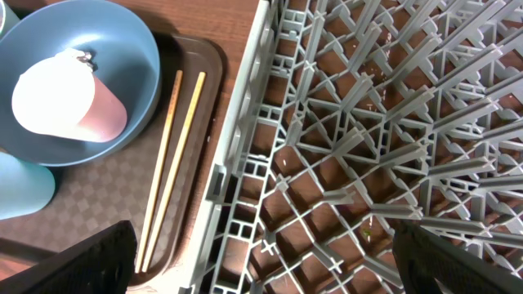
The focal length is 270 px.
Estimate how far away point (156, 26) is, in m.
0.358
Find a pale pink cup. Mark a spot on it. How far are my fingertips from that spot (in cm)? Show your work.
Where the fingertips would meet: at (258, 243), depth: about 9.5 cm
Pale pink cup: at (66, 105), depth: about 23.9 cm
Ahead = object depth - fingertip depth = 23.9 - 9.5 = 14.4 cm
Right of the fingertips: about -17.5 cm
Down from the fingertips: about -7.1 cm
Straight-line distance = sqrt(ahead^2 + right^2 + down^2) = sqrt(14.4^2 + (-17.5)^2 + (-7.1)^2) = 23.7 cm
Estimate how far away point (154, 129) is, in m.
0.324
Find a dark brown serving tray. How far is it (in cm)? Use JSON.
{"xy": [104, 186], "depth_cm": 31.1}
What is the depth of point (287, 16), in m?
0.340
